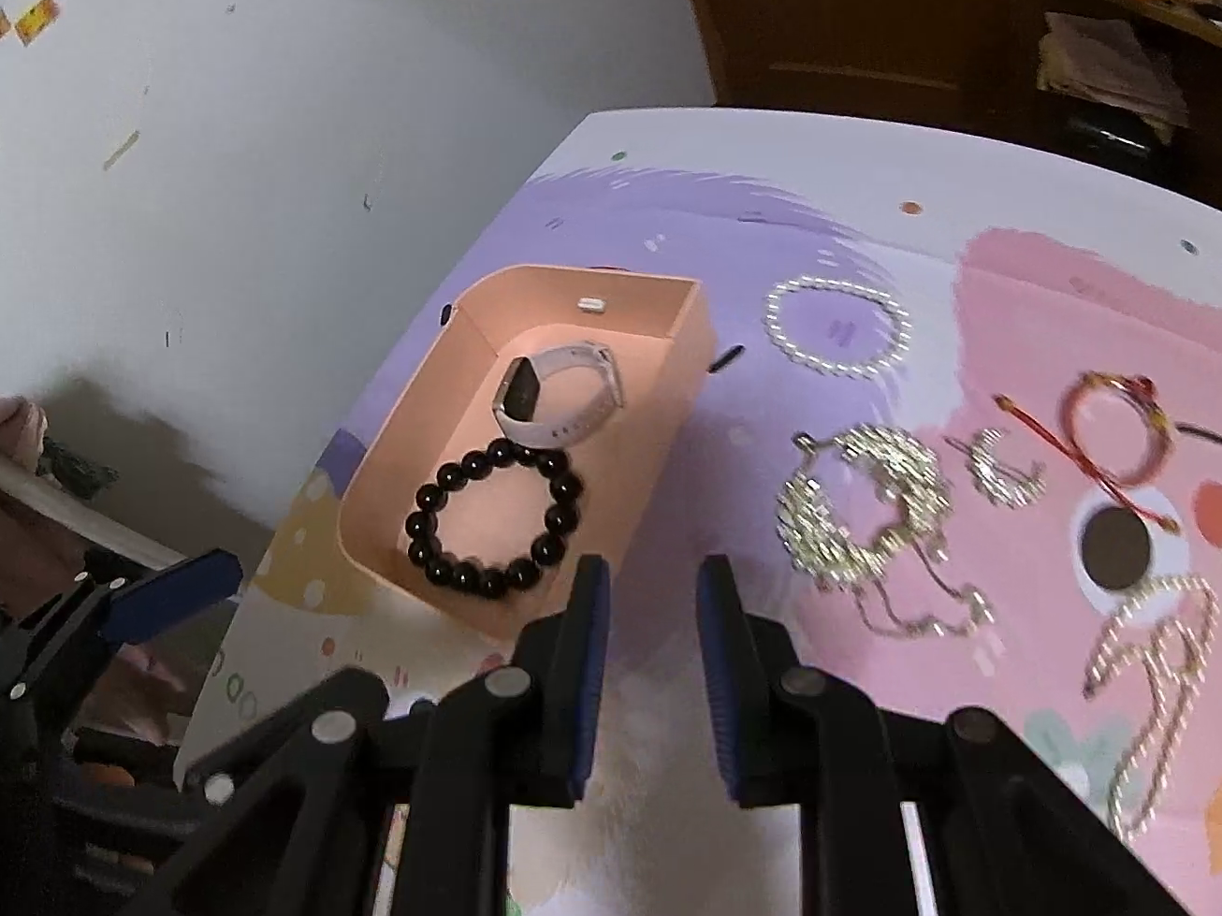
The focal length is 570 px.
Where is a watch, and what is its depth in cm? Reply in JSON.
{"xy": [516, 397], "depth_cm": 28.1}
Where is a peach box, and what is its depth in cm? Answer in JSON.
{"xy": [516, 312], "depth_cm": 32.2}
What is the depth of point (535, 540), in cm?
24.8
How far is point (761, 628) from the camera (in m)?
0.098
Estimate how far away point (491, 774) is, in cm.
6.1
